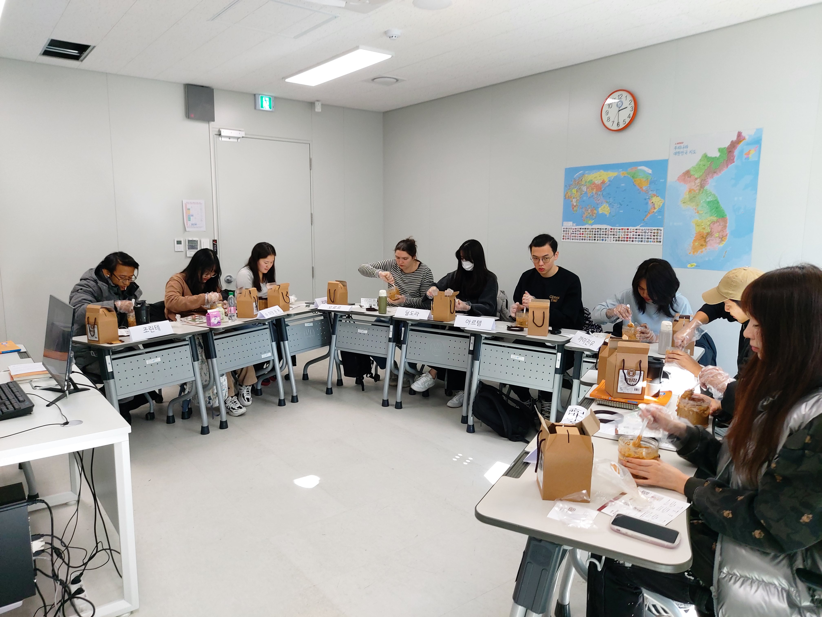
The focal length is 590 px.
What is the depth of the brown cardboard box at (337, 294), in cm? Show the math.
Opposite edges: (337, 280), (337, 304)
Physical size ≈ 21.3 cm
Size in the image = 304 - 280 = 24 px
Distance = focal length · physical size / size in the image = 590 · 21.3 / 24 = 523.6 cm
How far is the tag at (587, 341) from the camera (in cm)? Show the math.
Opposite edges: (571, 337), (603, 343)
Physical size ≈ 19.6 cm
Size in the image = √((603 - 571)² + (343 - 337)²) = 33 px
Distance = focal length · physical size / size in the image = 590 · 19.6 / 33 = 350.4 cm
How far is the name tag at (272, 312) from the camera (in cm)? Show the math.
Opposite edges: (257, 316), (282, 309)
Physical size ≈ 20.4 cm
Size in the image = √((282 - 257)² + (316 - 309)²) = 26 px
Distance = focal length · physical size / size in the image = 590 · 20.4 / 26 = 462.9 cm
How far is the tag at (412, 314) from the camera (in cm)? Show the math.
Opposite edges: (395, 311), (430, 315)
Physical size ≈ 27.3 cm
Size in the image = √((430 - 395)² + (315 - 311)²) = 35 px
Distance = focal length · physical size / size in the image = 590 · 27.3 / 35 = 460.2 cm
